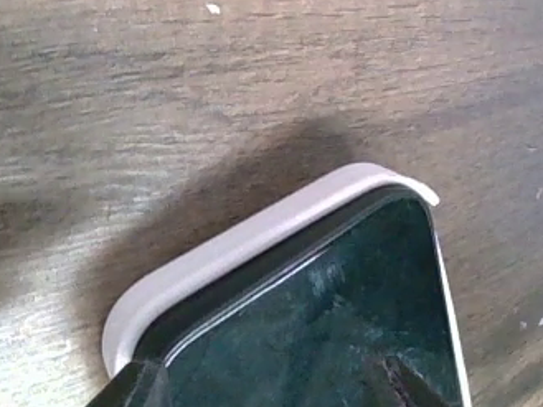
**Question:** Kindly provide the distance between the spot at pixel (420, 134) and the spot at pixel (109, 81). (in meters) Tell me briefly.
**Answer:** Roughly 0.088 meters in a straight line.

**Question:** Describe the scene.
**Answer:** A close-up view looks down at a brown surface with a wood-grain pattern. A dark, glossy object with rounded corners and a pale pinkish-white rim lies at an angle, running out of view at the bottom. Dark, blurry gripper tips show at the bottom edge, and there are a few small pale specks on the surface.

**Question:** Quick one: the spot at pixel (259, 155) or the spot at pixel (109, 81), which is farther out from the camera? Tell me briefly.
**Answer:** It's the spot at pixel (259, 155).

**Question:** Not the pixel distance, the real one: how far is the spot at pixel (433, 154) from the phone at (322, 322) (meters)? Tell me briefly.
**Answer:** That's roughly 0.067 meters.

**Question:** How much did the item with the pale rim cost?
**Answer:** The photo can't show its price.

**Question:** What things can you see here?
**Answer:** A dark, glossy, phone-like object with a pale rim on a brown wood-grain surface, with dark gripper tips at the bottom edge.

**Question:** Ranking the spot at pixel (420, 134) and the phone at (322, 322) by distance from the camera, which comes out farther? Tell me briefly.
**Answer:** I'd go with the spot at pixel (420, 134).

